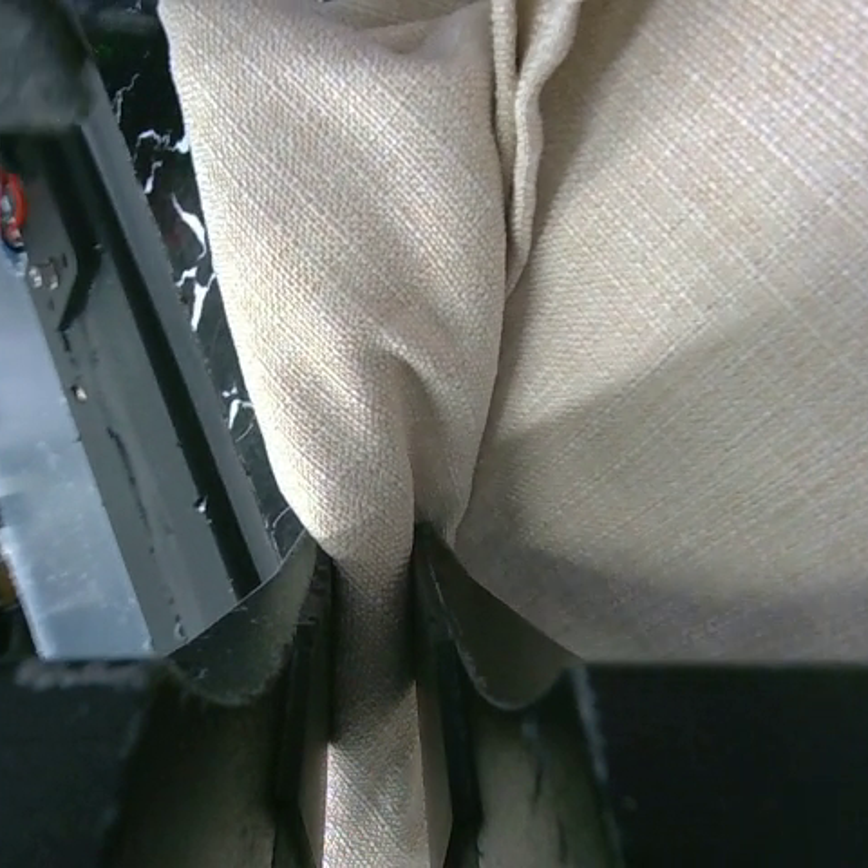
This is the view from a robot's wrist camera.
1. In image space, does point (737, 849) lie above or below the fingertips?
In the image, point (737, 849) is below the fingertips.
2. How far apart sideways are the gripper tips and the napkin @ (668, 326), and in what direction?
For the napkin @ (668, 326): 0.043 metres right.
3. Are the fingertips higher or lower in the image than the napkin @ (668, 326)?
The fingertips are lower in the image.
